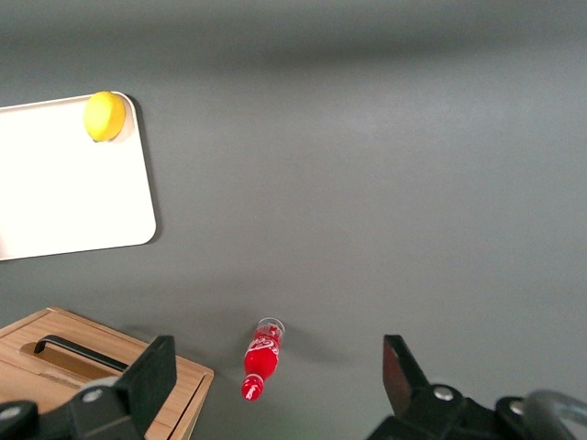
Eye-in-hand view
Operator: Grasp planning: width of the bottle? Tell me briefly.
Robot: Best guess: 2.0 inches.
